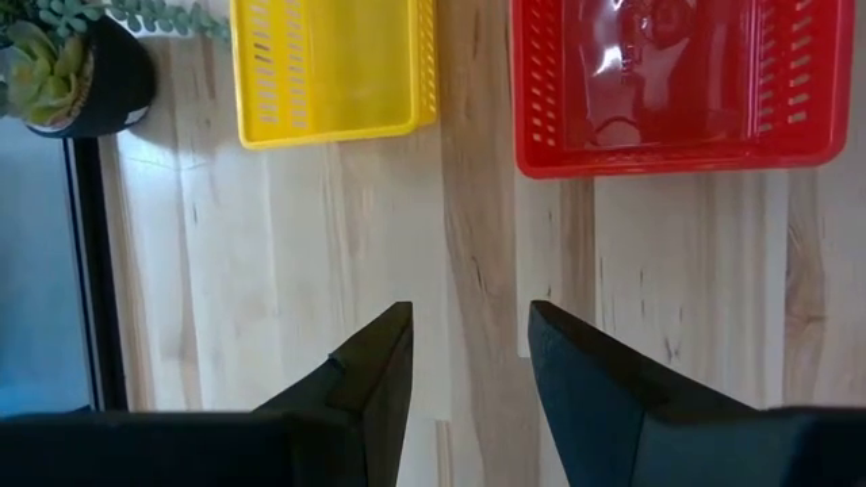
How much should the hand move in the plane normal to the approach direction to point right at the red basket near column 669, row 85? Go 10.8 cm right and 5.7 cm up.
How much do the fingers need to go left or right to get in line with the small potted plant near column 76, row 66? I'd say 25.1 cm left.
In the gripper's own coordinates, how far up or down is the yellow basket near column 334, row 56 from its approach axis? It's 7.6 cm up.
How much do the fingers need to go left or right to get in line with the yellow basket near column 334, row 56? I'd say 7.8 cm left.
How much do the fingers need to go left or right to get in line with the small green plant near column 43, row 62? I'd say 26.4 cm left.
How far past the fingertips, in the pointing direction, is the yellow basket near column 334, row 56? Around 21.8 cm forward.
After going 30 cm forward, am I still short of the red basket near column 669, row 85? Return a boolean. False
